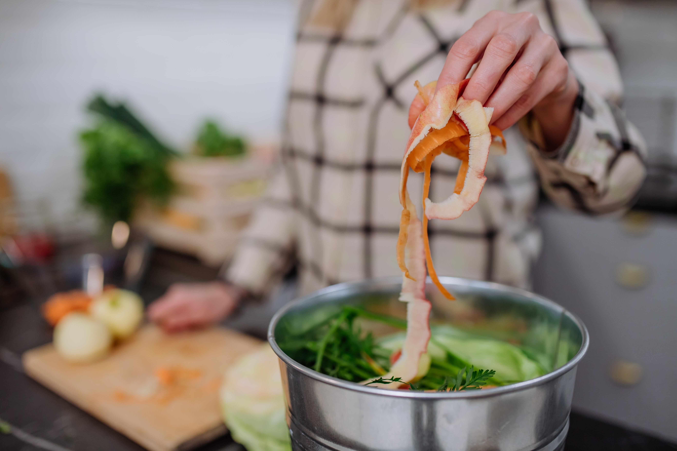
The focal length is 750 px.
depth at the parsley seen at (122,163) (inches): 51
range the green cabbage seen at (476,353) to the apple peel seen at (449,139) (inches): 8
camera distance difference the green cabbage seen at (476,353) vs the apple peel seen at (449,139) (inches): 5
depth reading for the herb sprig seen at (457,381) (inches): 19
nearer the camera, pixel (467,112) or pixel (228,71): pixel (467,112)
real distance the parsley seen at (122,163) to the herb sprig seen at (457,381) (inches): 37
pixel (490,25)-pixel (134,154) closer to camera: pixel (490,25)
